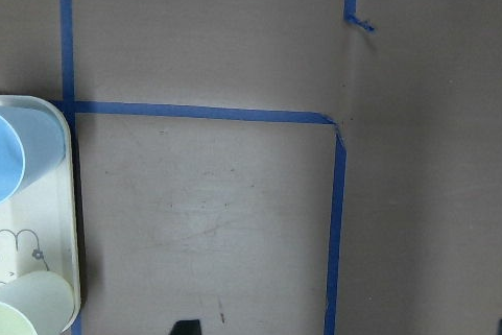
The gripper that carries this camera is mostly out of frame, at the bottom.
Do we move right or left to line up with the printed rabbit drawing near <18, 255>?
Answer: left
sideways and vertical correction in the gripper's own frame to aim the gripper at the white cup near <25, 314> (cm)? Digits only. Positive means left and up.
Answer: 23.9, -8.9
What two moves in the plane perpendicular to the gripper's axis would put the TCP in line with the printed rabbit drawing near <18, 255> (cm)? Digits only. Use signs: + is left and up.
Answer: 29.2, -6.8
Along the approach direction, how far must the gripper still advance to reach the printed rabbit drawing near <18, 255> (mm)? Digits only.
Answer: 281
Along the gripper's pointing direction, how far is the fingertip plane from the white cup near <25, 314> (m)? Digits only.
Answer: 0.201
